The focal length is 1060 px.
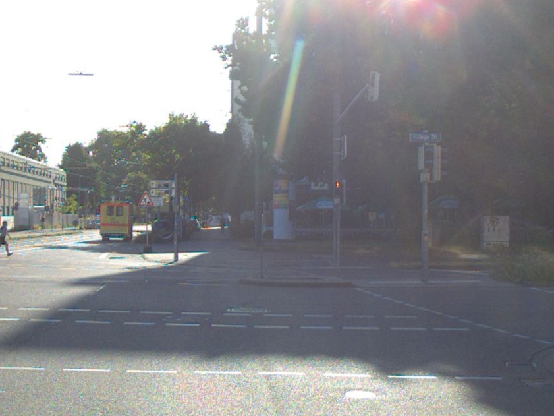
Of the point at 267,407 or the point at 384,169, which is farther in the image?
the point at 384,169

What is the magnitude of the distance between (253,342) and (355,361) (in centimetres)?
201

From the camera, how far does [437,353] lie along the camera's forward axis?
13.4m

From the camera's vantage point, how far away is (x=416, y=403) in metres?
9.65

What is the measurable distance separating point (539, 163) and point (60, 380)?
119 feet

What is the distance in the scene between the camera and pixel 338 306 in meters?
19.7

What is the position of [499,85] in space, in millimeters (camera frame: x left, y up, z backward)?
(-8687, 4543, -41754)

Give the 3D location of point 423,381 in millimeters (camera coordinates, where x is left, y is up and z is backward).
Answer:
(-1517, -1716, -11074)

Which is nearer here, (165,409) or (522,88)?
(165,409)

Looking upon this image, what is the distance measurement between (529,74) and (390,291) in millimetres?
21900

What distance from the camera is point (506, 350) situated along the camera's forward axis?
13.8 metres

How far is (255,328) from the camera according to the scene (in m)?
15.9

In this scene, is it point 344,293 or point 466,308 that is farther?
point 344,293

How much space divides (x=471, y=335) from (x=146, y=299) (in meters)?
7.23

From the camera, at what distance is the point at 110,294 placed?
70.9 ft

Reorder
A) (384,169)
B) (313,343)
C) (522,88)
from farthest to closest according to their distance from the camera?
(384,169) → (522,88) → (313,343)

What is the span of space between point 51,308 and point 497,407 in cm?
1048

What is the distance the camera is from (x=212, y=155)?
76.9 metres

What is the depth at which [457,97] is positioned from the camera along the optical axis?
42986 mm

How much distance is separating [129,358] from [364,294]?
10.6m

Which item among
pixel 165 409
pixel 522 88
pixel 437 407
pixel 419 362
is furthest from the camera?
pixel 522 88

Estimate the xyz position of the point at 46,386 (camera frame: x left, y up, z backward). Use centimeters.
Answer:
(219, -161, -1004)

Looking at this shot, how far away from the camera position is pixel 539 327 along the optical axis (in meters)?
16.5
